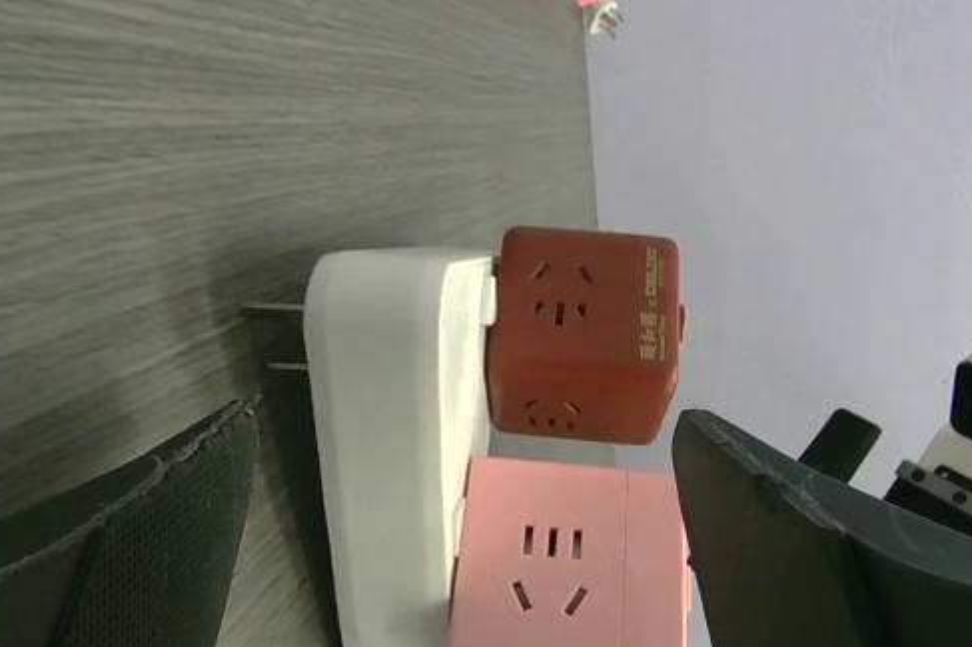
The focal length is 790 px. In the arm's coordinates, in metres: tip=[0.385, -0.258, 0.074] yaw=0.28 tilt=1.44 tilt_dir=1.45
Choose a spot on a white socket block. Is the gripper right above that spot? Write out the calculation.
White socket block: pixel (396, 318)
Where the gripper would land: (196, 433)
Error right in the picture ~ 0.007 m
Error up in the picture ~ 0.023 m
Picture right, in the arm's axes = (cos(yaw), sin(yaw)) = (cos(0.28), sin(0.28)) = (0.961, 0.276)
Picture up, in the arm's axes = (-sin(yaw), cos(yaw)) = (-0.276, 0.961)
Move = error right * picture right + error up * picture up = 0.007 * (0.961, 0.276) + 0.023 * (-0.276, 0.961) = (0.000, 0.024) m
Goal = tip + move = (0.385, -0.258) + (0.000, 0.024) = (0.385, -0.234) m
Length of the move = sqrt(0.000**2 + 0.024**2) = 0.024 m
Lined up (within 0.02 m)? 0.024 >= 0.02, so no
